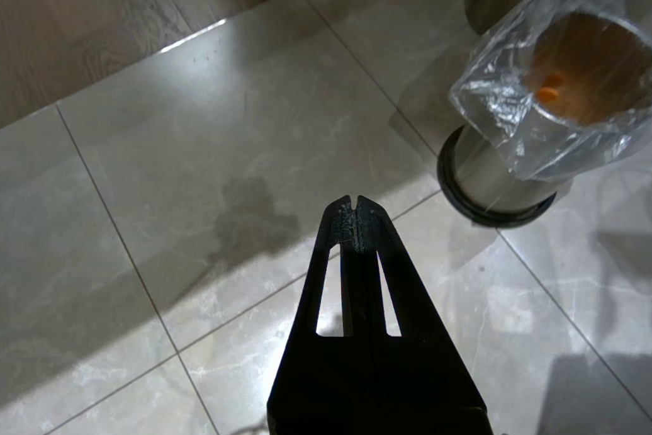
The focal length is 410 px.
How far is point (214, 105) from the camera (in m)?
0.88
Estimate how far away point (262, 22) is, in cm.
95.8
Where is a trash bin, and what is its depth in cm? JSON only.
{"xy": [557, 93], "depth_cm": 67.3}
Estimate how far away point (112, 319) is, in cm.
73.2
